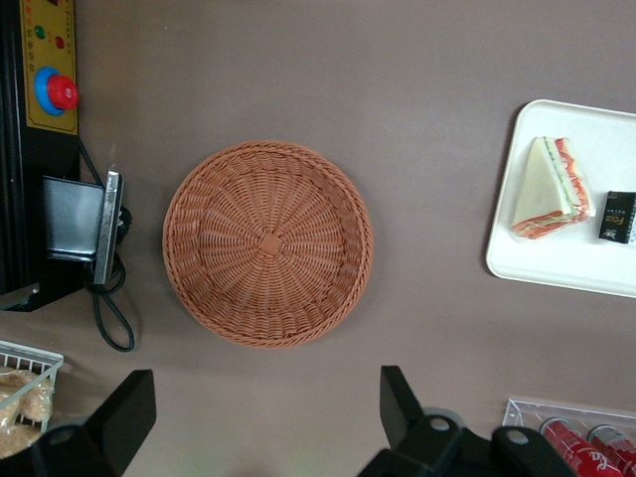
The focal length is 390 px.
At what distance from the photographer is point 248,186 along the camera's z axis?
0.56 m

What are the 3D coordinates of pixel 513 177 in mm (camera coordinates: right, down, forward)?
(288, -99, 573)

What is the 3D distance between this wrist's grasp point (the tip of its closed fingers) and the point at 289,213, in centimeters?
41.7

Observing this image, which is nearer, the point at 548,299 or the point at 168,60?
the point at 168,60

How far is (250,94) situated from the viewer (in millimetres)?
556

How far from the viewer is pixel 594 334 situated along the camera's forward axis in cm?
61.5

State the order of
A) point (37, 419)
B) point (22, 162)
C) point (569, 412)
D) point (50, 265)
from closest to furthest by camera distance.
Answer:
point (22, 162), point (50, 265), point (37, 419), point (569, 412)

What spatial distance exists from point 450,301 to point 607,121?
34.7 centimetres

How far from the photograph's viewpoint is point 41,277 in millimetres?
500

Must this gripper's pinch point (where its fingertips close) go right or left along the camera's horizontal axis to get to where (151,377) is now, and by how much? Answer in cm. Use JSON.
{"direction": "left", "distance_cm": 5.0}

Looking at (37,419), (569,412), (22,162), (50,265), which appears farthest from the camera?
(569,412)

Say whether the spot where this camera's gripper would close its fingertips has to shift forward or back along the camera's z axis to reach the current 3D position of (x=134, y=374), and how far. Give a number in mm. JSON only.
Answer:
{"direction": "back", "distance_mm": 27}

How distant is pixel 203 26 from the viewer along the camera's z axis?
54.1 cm

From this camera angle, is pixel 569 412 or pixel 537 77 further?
pixel 569 412

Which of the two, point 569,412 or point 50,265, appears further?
point 569,412

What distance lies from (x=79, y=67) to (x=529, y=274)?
737 millimetres

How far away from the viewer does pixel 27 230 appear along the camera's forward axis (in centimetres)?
47.0

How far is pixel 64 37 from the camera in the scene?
50.9cm

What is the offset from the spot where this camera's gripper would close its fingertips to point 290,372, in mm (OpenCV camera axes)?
(-37, 158, 466)

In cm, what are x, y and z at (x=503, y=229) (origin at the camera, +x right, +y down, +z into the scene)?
(27.9, -2.2, 58.6)

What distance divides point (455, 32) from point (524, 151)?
0.650 feet

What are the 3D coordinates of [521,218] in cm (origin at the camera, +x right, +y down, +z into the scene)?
(29.3, -3.7, 56.1)

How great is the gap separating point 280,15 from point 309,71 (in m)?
0.09

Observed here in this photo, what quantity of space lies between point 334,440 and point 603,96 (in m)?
0.68

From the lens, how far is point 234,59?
21.56 inches

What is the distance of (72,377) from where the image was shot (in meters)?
0.63

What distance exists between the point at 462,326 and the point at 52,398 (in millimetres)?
660
